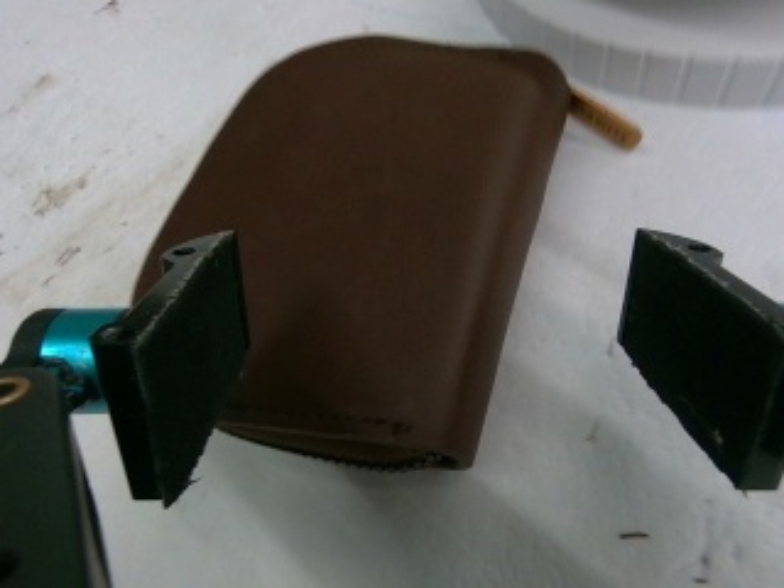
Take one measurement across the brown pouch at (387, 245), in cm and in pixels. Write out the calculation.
Real span ≈ 7.8 cm
Edges: (184, 190), (518, 281)
Span in pixels = √((518 − 184)² + (281 − 190)²) = 346 px
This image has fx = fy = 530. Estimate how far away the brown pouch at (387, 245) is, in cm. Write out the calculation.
Depth = focal length × real span ÷ span in pixels = 530 × 7.8 ÷ 346 = 11.9 cm
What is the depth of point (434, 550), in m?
0.11
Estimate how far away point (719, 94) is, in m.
0.14
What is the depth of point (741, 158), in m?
0.13
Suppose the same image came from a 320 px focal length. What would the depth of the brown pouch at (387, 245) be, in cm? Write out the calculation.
Depth = focal length × real span ÷ span in pixels = 320 × 7.8 ÷ 346 = 7.2 cm
